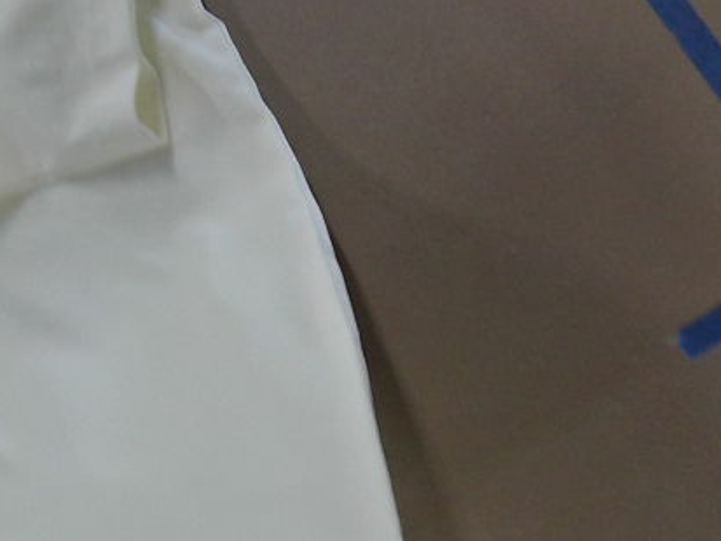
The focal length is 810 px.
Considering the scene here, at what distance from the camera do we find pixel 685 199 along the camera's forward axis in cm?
26.8

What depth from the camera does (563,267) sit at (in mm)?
276

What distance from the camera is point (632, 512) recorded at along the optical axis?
26.7 centimetres

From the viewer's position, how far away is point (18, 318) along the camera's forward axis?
12.36 inches

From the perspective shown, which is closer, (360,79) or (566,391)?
(566,391)

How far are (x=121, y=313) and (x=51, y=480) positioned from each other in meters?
0.070

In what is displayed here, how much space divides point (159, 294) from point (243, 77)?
3.35 inches

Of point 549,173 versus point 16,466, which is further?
point 16,466

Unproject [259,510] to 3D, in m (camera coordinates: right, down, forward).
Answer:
(-0.033, 0.079, 0.265)

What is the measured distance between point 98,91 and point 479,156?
5.74 inches

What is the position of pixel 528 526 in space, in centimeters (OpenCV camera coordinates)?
(5.7, 8.6, 27.4)

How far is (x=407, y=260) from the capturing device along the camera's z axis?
0.287 meters

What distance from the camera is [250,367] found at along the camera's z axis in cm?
27.5

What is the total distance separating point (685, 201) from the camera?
268mm

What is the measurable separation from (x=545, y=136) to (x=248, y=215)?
4.20 inches

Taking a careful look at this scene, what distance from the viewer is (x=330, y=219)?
0.294 m

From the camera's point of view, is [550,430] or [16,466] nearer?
[550,430]

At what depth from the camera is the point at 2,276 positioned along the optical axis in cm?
31.6

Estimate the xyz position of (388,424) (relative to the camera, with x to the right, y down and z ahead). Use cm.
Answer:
(1.0, 5.5, 28.6)

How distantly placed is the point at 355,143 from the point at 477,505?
0.441 feet

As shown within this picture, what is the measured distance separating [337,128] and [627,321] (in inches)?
4.80
